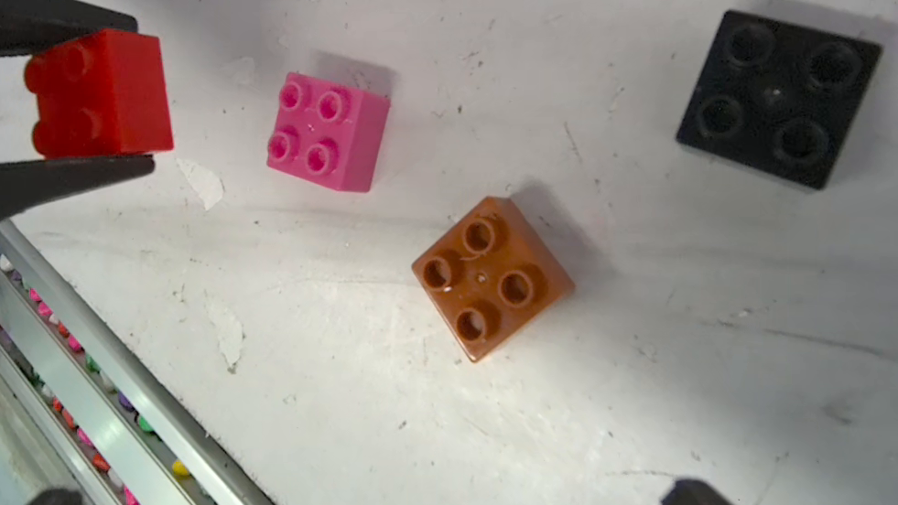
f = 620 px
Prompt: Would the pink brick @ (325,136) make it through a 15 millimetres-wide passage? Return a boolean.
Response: False

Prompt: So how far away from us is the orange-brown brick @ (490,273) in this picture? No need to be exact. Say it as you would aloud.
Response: One hundred seventy millimetres

